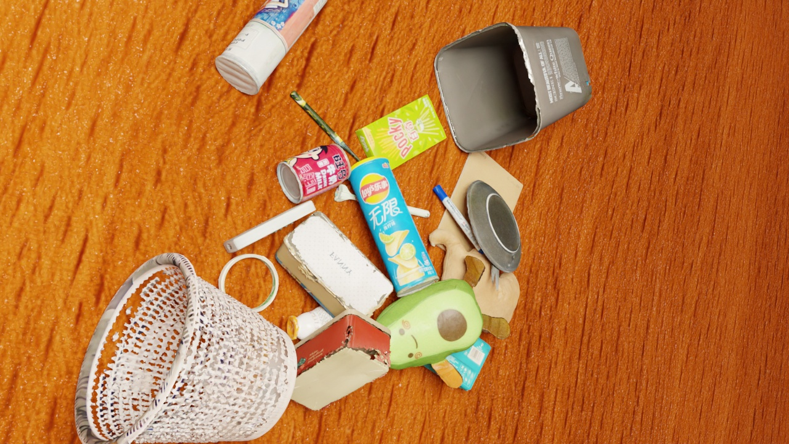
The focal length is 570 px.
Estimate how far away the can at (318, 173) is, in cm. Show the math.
Opposite edges: (280, 186), (346, 156)
Physical size parallel to the image plane ≈ 11.0 cm
Size in the image = sqrt((346 - 280)^2 + (186 - 156)^2) = 72 px
Distance from the camera = focal length * physical size / size in the image = 570 * 11.0 / 72 = 87.1 cm
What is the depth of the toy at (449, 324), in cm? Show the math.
Opposite edges: (382, 325), (483, 262)
Physical size parallel to the image plane ≈ 19.1 cm
Size in the image = sqrt((483 - 382)^2 + (325 - 262)^2) = 119 px
Distance from the camera = focal length * physical size / size in the image = 570 * 19.1 / 119 = 91.5 cm
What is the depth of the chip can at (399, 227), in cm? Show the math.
Opposite edges: (363, 159), (419, 290)
Physical size parallel to the image plane ≈ 21.8 cm
Size in the image = sqrt((419 - 363)^2 + (290 - 159)^2) = 142 px
Distance from the camera = focal length * physical size / size in the image = 570 * 21.8 / 142 = 87.5 cm
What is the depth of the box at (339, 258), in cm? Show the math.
Opposite edges: (291, 231), (372, 314)
Physical size parallel to the image plane ≈ 17.1 cm
Size in the image = sqrt((372 - 291)^2 + (314 - 231)^2) = 116 px
Distance from the camera = focal length * physical size / size in the image = 570 * 17.1 / 116 = 84.0 cm
